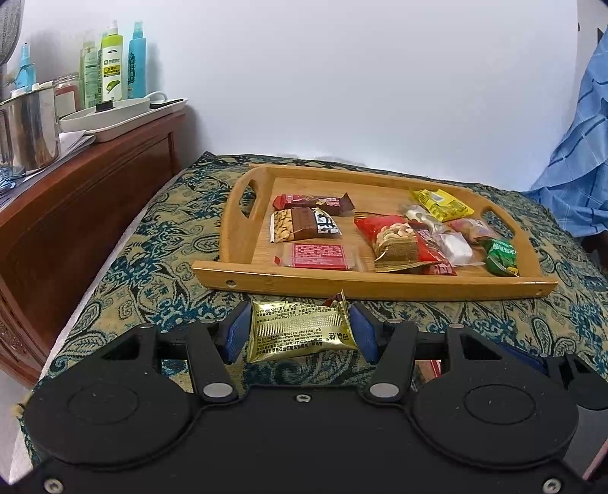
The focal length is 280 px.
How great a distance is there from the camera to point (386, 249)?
23.1 centimetres

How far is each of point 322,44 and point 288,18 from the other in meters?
0.091

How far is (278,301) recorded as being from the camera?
225 millimetres

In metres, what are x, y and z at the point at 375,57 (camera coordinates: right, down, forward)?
(0.150, -0.379, 0.488)

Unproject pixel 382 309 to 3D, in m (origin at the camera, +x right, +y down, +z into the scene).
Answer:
(0.065, 0.057, 0.223)

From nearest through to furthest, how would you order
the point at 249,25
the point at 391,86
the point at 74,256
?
1. the point at 74,256
2. the point at 249,25
3. the point at 391,86

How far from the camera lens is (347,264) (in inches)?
9.65

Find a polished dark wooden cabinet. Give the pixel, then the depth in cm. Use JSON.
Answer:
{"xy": [91, 190], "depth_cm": 26.2}

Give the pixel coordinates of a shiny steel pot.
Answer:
[29,129]

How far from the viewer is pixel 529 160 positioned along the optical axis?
58.4cm

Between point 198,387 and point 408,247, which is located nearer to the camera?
point 198,387

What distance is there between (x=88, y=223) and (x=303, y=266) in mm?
259

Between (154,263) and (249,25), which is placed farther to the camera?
(249,25)

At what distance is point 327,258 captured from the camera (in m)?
0.250

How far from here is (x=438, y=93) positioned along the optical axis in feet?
1.706

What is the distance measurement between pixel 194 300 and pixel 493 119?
729mm

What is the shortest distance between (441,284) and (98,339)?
0.291 meters

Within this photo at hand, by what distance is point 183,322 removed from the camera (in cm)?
20.3

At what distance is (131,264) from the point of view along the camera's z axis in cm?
26.4
